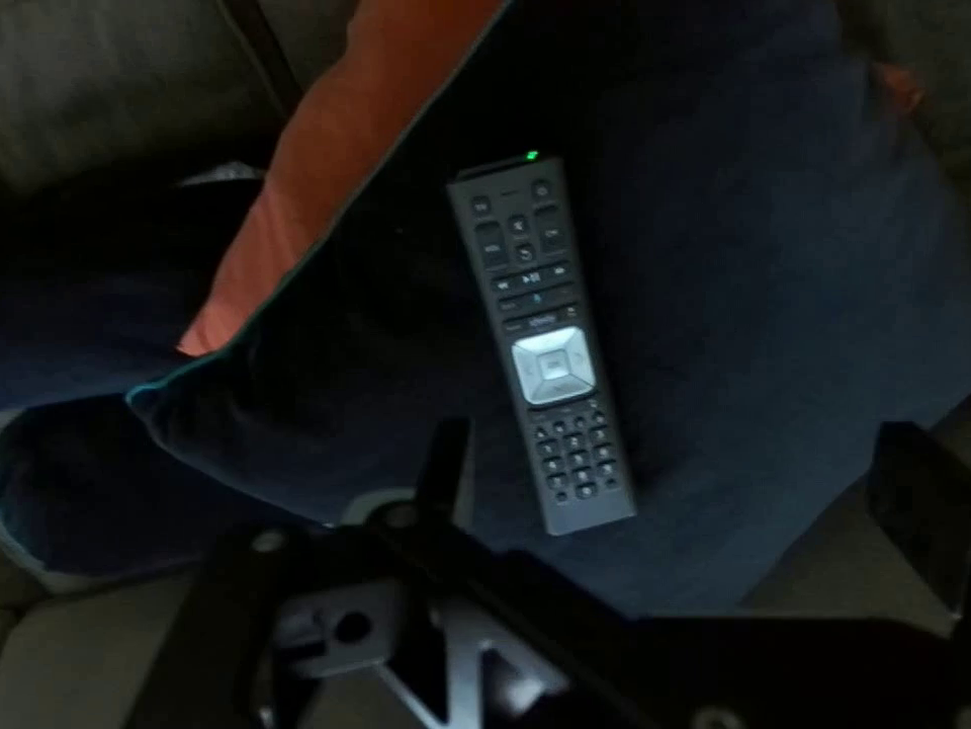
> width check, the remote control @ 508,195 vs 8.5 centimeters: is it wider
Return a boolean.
False
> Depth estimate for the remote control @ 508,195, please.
~31.3 centimeters.
